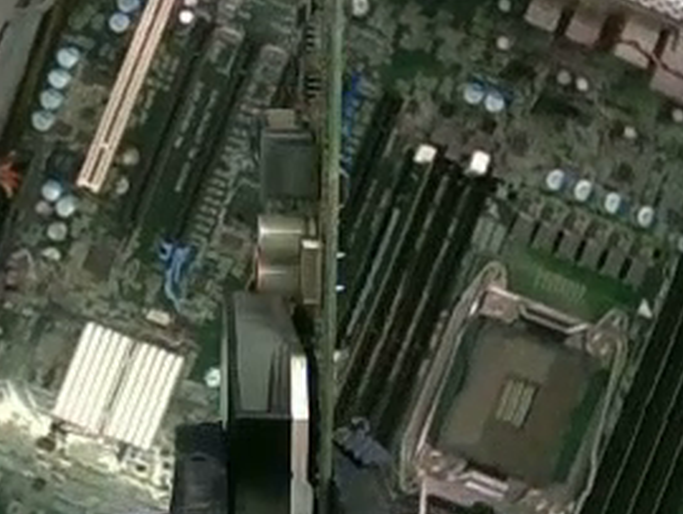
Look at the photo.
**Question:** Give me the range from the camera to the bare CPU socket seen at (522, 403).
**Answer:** 17.1 inches

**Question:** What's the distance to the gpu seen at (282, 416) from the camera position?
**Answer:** 5.4 inches

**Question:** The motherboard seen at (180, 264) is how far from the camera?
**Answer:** 15.9 inches

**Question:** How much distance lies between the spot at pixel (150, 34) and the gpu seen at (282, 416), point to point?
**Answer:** 11.0 inches

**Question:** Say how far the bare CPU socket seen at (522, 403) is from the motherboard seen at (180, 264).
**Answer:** 6.1 inches

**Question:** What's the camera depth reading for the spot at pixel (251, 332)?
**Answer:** 6.0 inches

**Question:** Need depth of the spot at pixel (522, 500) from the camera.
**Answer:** 17.2 inches

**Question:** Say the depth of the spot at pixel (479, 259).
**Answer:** 16.8 inches

